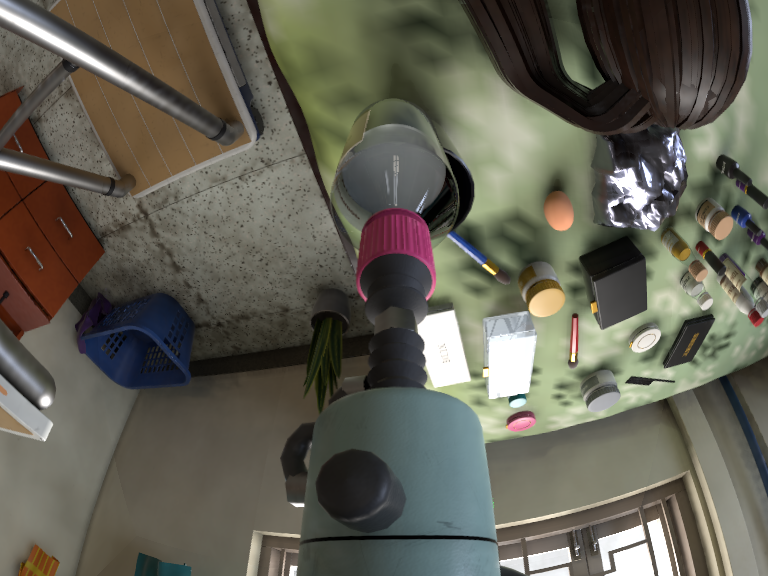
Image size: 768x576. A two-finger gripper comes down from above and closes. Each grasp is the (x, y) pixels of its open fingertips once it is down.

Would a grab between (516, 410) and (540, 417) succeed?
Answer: No

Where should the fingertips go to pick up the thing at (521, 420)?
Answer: [[502, 423], [538, 414]]

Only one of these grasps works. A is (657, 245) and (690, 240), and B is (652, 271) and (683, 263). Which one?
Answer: A

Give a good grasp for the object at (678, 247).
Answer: [[663, 253], [684, 231]]

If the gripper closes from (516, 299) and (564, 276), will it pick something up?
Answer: Yes

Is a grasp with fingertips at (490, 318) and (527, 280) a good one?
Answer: No

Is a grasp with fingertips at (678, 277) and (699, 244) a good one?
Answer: Yes

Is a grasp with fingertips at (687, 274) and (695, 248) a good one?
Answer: Yes

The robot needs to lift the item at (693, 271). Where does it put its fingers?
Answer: [[681, 272], [700, 251]]

